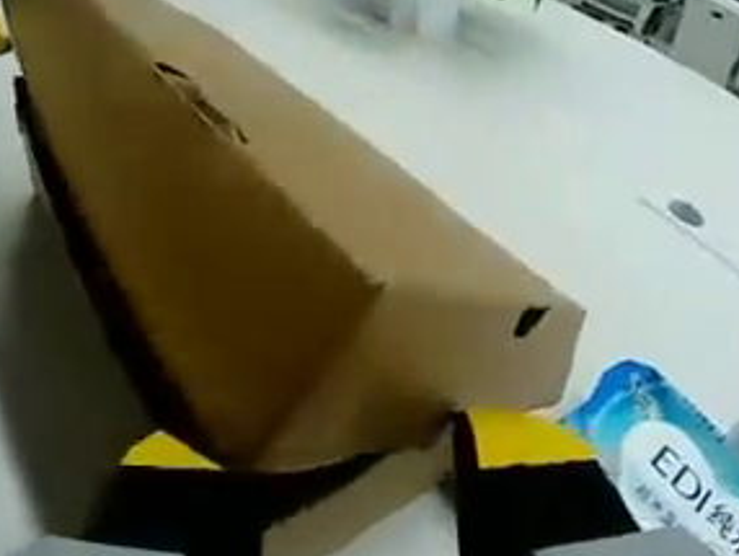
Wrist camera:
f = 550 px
The segment joining the blue wipes pack at pixel x=688, y=497 and the spot at x=652, y=236 has a length of 271 millimeters.
The camera sees the blue wipes pack at pixel x=688, y=497 at a depth of 201 millimeters.
The estimated depth of the spot at x=665, y=169 from the camera is 516 millimeters.
In the depth comparison of the spot at x=448, y=50 and the spot at x=479, y=448, the closer one is the spot at x=479, y=448.
